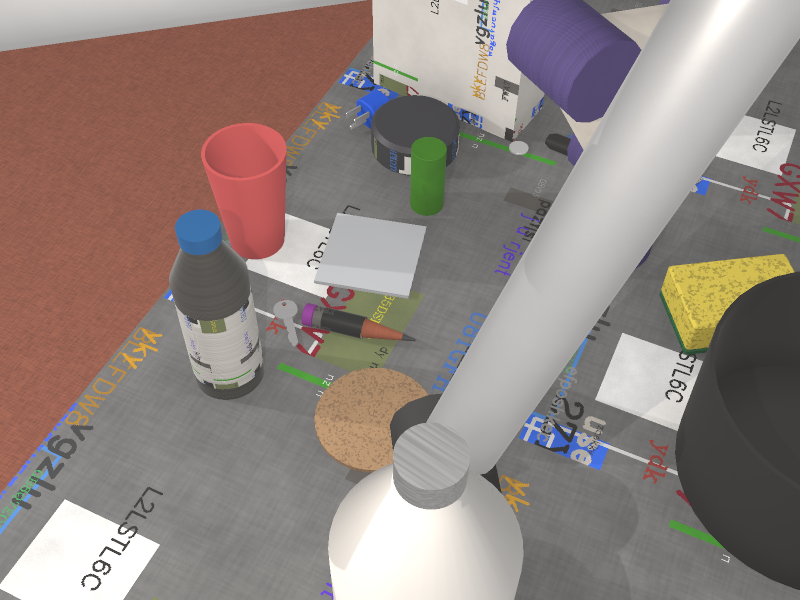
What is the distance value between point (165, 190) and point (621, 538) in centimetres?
156.9

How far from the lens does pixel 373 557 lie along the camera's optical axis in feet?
1.323

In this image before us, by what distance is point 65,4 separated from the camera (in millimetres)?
351

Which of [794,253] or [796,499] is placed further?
[794,253]

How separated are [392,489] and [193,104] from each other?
6.490 feet

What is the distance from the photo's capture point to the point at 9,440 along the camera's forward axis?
166.6cm

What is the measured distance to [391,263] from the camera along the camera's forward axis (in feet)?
2.780

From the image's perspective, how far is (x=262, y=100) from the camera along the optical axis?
2247 millimetres

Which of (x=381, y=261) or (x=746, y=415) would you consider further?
(x=381, y=261)

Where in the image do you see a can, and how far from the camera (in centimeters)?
(410, 126), 91.6 centimeters

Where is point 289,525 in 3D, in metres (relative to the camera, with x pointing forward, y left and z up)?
(0.693, 0.079, -0.162)

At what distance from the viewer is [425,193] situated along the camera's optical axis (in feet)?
2.846

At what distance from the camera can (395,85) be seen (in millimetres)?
994

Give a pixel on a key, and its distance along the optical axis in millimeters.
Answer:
(287, 318), 809 millimeters

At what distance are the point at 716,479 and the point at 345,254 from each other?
36.7 cm

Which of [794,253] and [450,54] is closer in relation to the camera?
[794,253]

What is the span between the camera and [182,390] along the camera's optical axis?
2.513ft

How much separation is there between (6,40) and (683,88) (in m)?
0.253

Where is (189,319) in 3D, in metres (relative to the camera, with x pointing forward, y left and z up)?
(0.687, 0.149, -0.014)
